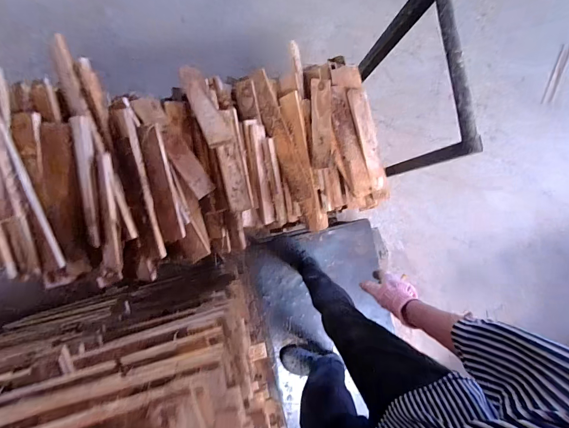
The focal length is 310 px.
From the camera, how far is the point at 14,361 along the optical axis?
788 millimetres

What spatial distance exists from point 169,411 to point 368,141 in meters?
0.945

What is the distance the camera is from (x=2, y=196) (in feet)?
2.329

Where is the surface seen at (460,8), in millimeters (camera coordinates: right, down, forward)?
(1291, -1495, 2257)

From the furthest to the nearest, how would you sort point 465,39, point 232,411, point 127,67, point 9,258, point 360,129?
point 465,39, point 127,67, point 360,129, point 9,258, point 232,411

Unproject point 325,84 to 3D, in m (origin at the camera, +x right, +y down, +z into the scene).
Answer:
(0.142, -0.437, 1.049)

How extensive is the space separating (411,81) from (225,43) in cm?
128.0

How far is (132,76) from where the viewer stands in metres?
1.995

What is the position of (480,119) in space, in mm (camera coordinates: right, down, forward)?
(1431, -682, 2221)

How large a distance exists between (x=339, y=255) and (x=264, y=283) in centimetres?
30.1

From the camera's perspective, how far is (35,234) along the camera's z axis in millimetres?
751

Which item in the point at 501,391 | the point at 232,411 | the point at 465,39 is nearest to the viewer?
the point at 501,391

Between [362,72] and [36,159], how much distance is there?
1038 millimetres

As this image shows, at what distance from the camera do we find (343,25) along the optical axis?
208.6 centimetres

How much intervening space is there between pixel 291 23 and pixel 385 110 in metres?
0.877

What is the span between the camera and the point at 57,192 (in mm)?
774

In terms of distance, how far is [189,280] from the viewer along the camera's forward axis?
56.96 inches

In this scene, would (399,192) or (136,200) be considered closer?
(136,200)

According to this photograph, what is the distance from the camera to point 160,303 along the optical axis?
48.27 inches

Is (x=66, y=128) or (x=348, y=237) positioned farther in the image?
(x=348, y=237)

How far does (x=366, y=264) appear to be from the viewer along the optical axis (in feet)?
3.867

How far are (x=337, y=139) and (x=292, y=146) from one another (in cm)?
15.5
